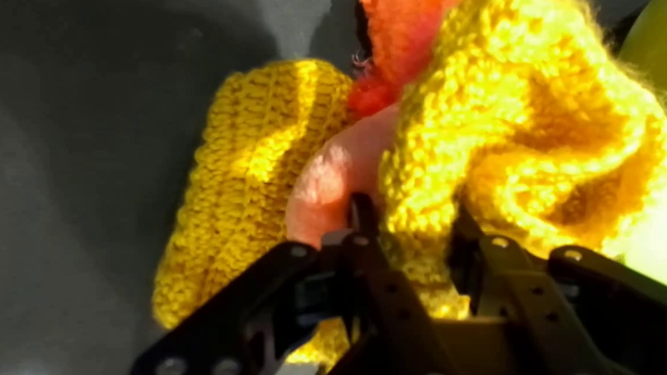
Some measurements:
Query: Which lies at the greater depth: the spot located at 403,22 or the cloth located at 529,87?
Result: the spot located at 403,22
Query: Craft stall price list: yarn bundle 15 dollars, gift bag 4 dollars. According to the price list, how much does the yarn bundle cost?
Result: 15 dollars
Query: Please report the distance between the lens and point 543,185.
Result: 13.2 centimetres
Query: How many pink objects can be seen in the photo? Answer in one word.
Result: One
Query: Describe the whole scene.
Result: A black gripper reaches in from the bottom of the view toward a pile of soft items on a dark grey surface. Yellow knitted material is on the left and right, with a soft pink item and a fuzzy red-orange one between them. Strong light falls on the right side, where part of a yellow-green object is also visible.
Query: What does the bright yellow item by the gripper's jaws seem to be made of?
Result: Knitted or crocheted yarn
